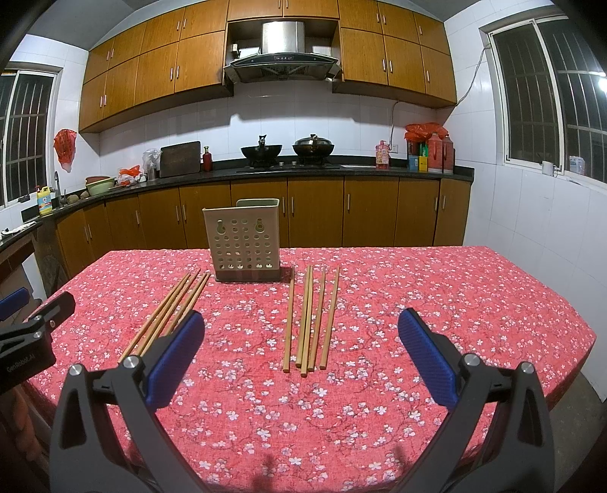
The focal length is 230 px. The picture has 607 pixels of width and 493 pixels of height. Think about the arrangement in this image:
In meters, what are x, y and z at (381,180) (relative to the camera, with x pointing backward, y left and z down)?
(-1.525, -0.554, -0.468)

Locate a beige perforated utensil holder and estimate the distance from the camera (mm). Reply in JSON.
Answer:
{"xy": [245, 241], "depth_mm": 402}

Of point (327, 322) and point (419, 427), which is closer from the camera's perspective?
point (419, 427)

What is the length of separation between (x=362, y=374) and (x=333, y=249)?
1.215 ft

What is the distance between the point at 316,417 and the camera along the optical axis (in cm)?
18.2

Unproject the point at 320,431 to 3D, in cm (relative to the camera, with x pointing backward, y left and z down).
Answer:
(-16.6, -1.7, 17.1)

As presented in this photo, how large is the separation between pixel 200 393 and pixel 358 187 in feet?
5.020

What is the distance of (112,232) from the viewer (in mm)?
1462

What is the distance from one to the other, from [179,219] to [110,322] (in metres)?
1.378

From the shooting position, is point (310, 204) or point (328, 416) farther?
point (310, 204)

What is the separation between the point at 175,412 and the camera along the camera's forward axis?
0.554 feet

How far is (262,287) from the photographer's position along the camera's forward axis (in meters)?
0.415

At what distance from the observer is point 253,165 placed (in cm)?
168.1

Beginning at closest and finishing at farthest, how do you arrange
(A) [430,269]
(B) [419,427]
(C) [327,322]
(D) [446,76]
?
(B) [419,427], (C) [327,322], (A) [430,269], (D) [446,76]

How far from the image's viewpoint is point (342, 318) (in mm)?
329

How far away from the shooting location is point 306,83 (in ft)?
5.646

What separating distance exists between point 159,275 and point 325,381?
0.412 metres

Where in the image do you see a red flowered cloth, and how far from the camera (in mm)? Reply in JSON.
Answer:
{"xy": [436, 288], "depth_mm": 391}

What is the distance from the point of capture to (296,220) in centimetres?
158.1
